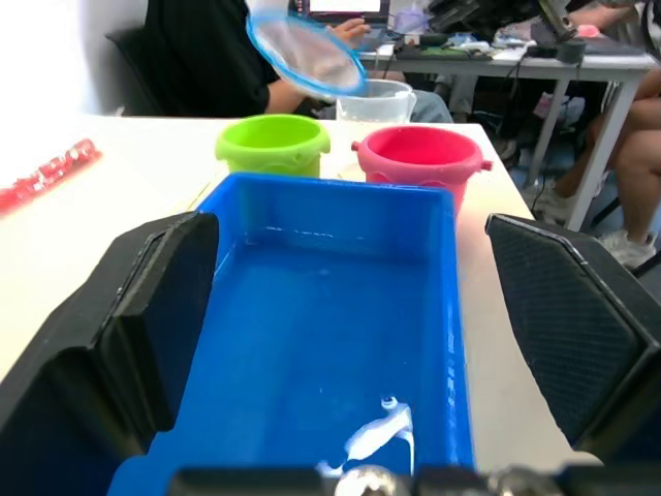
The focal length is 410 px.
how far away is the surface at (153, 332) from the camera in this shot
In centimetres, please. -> 6.1 cm
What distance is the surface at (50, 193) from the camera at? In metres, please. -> 0.522 m
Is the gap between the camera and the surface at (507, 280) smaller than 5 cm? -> no
